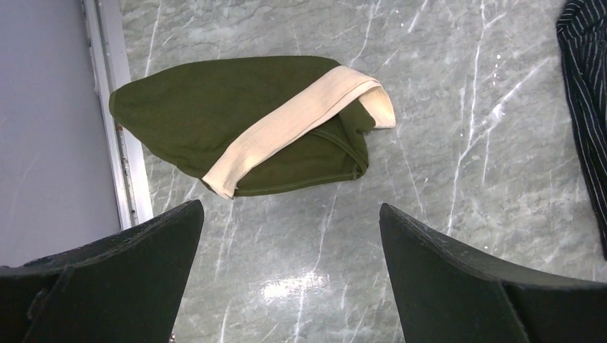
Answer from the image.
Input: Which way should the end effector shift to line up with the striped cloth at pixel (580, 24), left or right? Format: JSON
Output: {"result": "right"}
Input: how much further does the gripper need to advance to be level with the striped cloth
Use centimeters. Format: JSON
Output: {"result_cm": 24.5}
